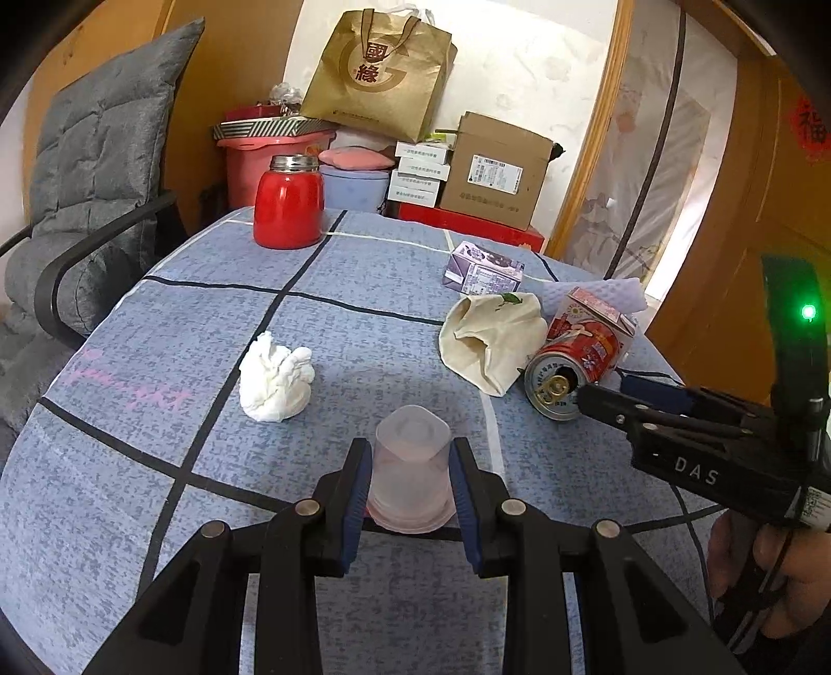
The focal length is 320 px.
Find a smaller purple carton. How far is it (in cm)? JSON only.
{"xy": [477, 270], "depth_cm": 28.5}
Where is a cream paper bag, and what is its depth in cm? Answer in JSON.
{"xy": [488, 336], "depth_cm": 21.5}
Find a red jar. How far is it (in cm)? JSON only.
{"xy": [290, 193], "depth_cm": 28.2}
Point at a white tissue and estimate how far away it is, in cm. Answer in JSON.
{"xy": [275, 376], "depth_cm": 14.5}
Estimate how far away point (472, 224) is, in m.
0.747
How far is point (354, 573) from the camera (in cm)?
10.6
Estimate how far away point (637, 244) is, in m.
1.102
